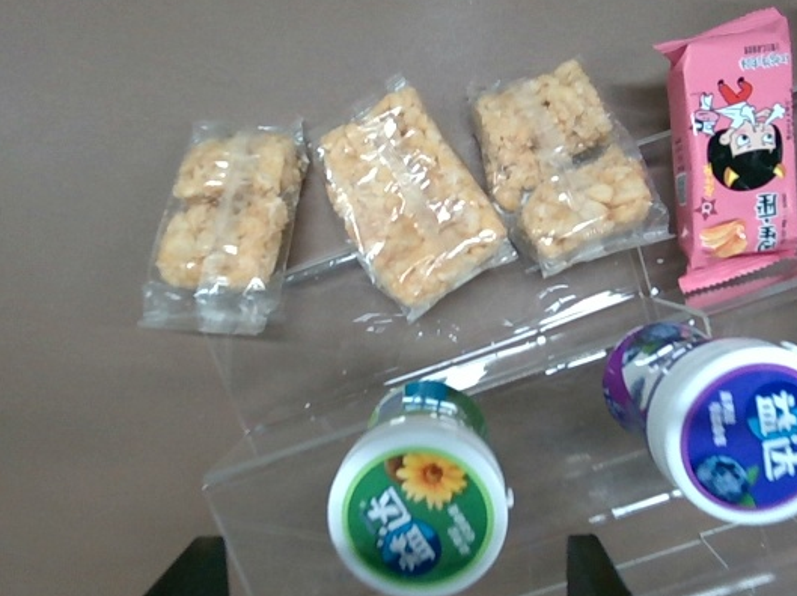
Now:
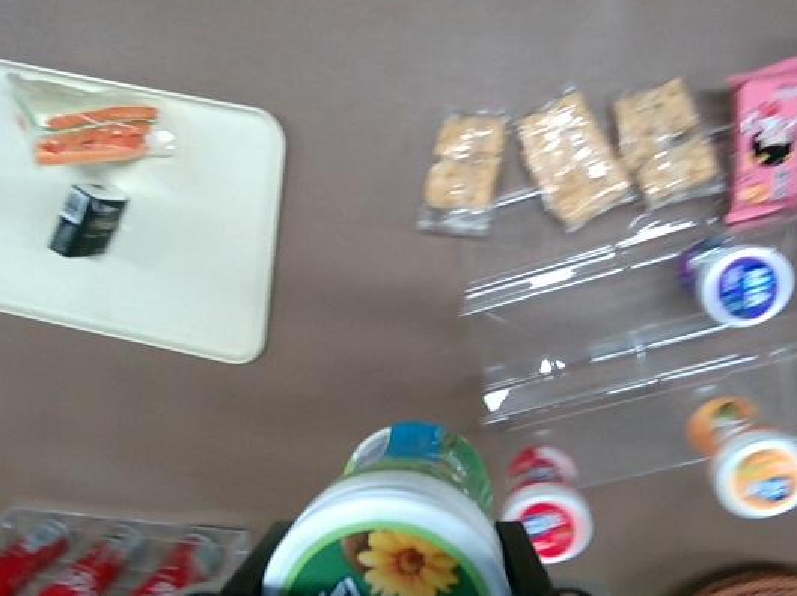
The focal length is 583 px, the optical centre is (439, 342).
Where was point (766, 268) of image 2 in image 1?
[793, 393]
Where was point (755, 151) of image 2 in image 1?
[718, 164]
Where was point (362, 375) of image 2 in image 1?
[99, 573]
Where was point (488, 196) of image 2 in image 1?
[260, 263]
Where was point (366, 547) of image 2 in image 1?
moved
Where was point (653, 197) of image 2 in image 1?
[549, 254]
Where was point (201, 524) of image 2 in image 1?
out of view
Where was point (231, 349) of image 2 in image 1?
out of view
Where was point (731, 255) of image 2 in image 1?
[713, 364]
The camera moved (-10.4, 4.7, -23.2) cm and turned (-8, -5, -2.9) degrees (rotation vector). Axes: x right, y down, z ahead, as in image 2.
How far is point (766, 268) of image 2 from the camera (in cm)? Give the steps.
Same point in image 1: (793, 393)
Lens distortion: small
Without the rotation = (793, 393) rotated by (8, 5, 2.9) degrees = (864, 332)
Shift in x = 864 - 766 = 98 px
Pixels from centre = 864 - 439 = 425 px
Depth = (focal length * move right - pixels from centre * move ahead) / shift = (583 * (-10.4) - 425 * (-23.2)) / 98 = (-6063.2 - (-9860)) / 98 = 3796.8 / 98 = 38.7 cm
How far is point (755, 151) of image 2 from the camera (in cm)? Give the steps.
Same point in image 1: (718, 164)
Lens distortion: small
Without the rotation = (718, 164) rotated by (8, 5, 2.9) degrees = (813, 76)
Shift in y = 76 - 151 = -75 px
Pixels from centre = 76 - 342 = -266 px
Depth = (focal length * move down - pixels from centre * move ahead) / shift = (583 * 4.7 - (-266) * (-23.2)) / (-75) = (2740.1 - 6171.2) / (-75) = -3431.1 / (-75) = 45.7 cm
